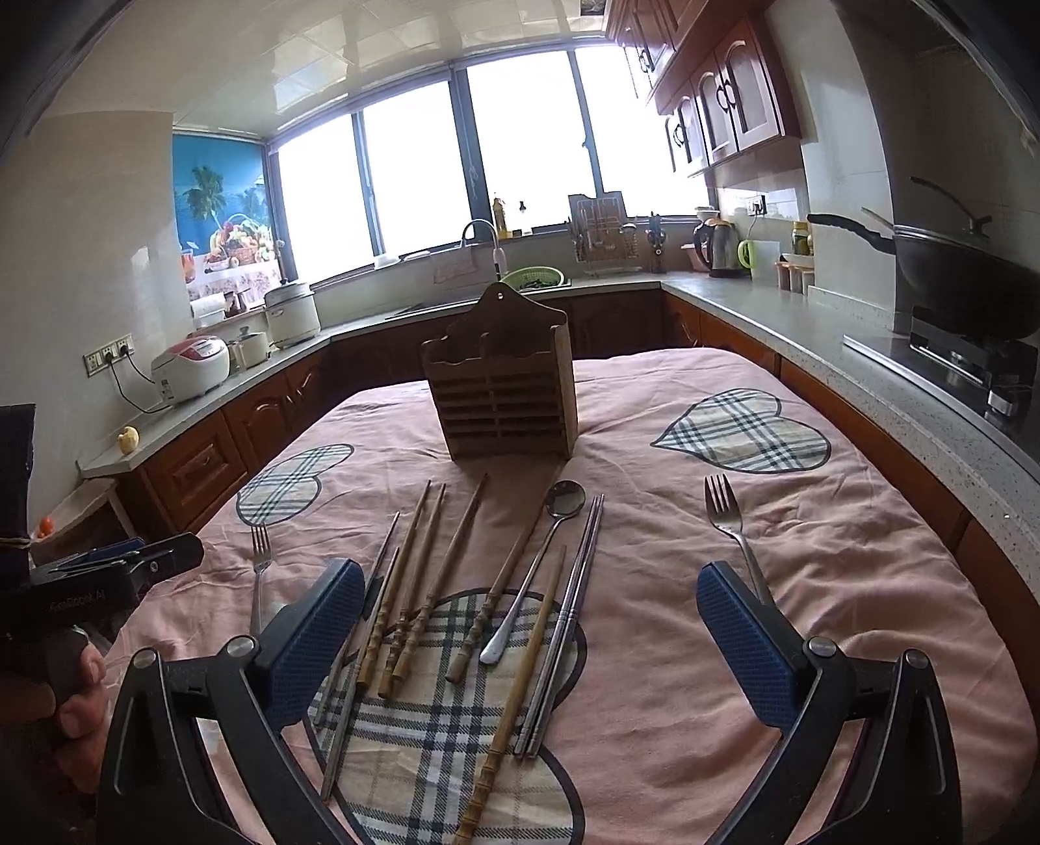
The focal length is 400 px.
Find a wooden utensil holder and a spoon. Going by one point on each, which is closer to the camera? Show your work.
Wooden utensil holder: at (500, 374), depth ≈ 37.2 cm
Spoon: at (565, 500), depth ≈ 32.5 cm
Compare the depths: 32.5 < 37.2
Answer: spoon
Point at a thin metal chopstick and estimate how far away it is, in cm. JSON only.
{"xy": [543, 708], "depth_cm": 17.2}
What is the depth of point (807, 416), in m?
0.369
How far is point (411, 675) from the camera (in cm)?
20.1
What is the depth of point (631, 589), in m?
0.234
